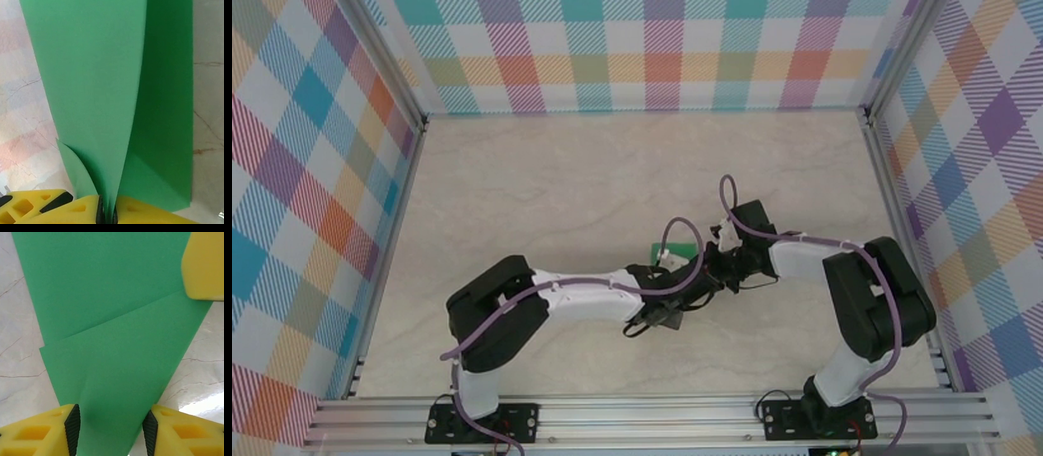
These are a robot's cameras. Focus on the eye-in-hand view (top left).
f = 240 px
### Does the gap between the lens and the spot at pixel (17, 174) exceed 0.4 m? Return a boolean.
false

### Does the gap between the lens and the spot at pixel (215, 51) exceed 0.09 m? Return a boolean.
false

### Does the gap between the lens and the spot at pixel (12, 39) exceed 0.09 m? Return a boolean.
true

